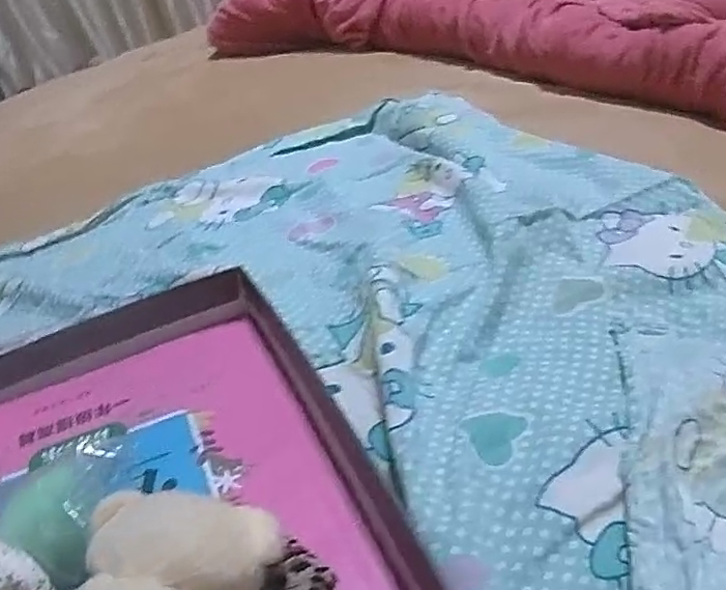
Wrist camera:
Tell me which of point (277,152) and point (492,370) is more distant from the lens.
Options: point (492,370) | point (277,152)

point (277,152)

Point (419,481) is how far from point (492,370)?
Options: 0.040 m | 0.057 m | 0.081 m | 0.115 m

0.081 m

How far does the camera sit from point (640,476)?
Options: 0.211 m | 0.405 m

0.211 m

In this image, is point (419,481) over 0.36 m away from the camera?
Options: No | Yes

No

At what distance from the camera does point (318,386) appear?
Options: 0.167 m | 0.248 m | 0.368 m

0.248 m

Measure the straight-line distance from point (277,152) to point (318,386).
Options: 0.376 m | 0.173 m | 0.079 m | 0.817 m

0.376 m

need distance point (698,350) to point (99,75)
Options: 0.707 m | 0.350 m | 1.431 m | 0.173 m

1.431 m

